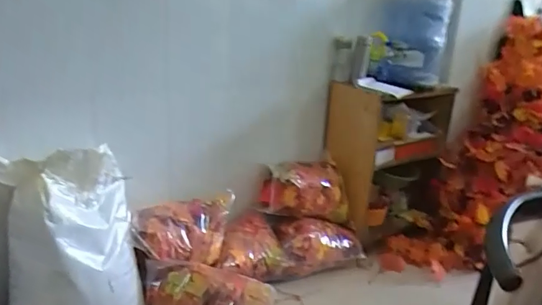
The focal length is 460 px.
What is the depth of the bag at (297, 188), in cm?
187.6
